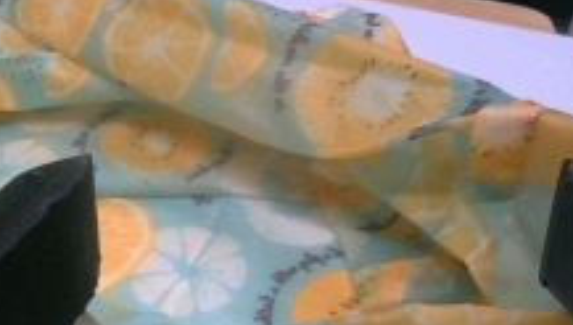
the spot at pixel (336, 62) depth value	7 inches
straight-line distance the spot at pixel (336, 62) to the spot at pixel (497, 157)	2 inches
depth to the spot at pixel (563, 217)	4 inches
